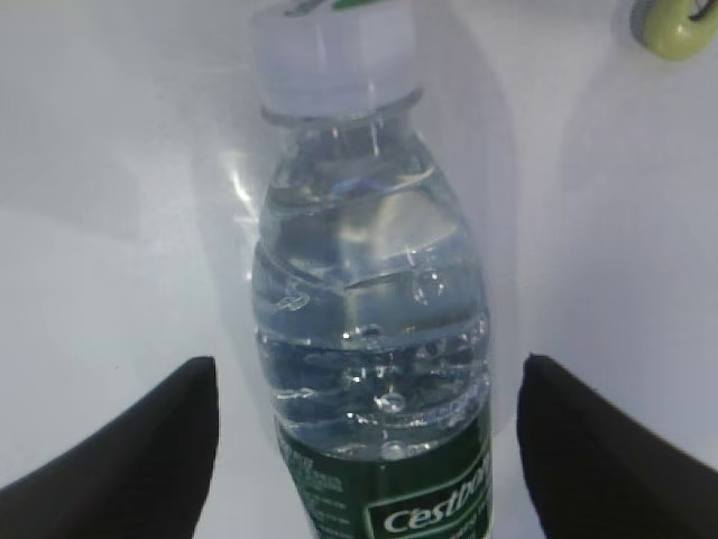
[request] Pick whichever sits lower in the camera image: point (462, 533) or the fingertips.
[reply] Point (462, 533) is lower in the camera image.
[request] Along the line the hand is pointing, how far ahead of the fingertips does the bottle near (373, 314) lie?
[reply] Roughly 0.012 m ahead of the tips.
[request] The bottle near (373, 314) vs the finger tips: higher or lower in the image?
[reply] In the image, the bottle near (373, 314) appears higher than the finger tips.
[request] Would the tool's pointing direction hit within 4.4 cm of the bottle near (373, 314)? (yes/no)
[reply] Yes
